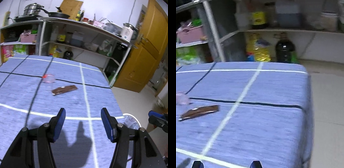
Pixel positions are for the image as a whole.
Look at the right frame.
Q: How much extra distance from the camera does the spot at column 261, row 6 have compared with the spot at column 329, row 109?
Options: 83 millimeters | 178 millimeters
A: 178 millimeters
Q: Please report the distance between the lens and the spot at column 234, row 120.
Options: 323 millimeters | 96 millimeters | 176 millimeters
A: 323 millimeters
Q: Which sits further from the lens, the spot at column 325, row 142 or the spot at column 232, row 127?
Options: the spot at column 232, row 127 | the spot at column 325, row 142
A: the spot at column 325, row 142
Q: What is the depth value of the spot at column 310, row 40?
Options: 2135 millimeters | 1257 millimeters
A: 1257 millimeters
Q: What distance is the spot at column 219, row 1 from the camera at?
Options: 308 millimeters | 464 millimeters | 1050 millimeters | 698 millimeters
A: 1050 millimeters
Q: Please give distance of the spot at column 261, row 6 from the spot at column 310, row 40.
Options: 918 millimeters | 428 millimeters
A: 428 millimeters
